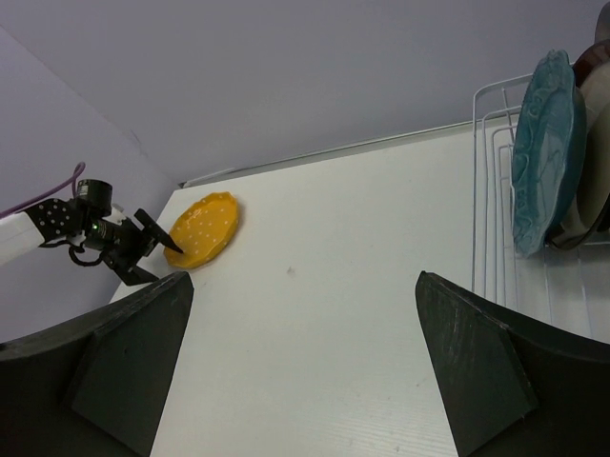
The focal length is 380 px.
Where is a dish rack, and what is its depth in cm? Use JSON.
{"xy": [559, 288], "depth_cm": 39.5}
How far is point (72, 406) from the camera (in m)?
0.075
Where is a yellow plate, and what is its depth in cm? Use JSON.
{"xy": [204, 228], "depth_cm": 81.1}
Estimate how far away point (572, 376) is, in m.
0.061
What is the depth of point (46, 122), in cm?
79.6
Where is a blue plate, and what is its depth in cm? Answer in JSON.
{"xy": [551, 128], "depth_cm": 38.7}
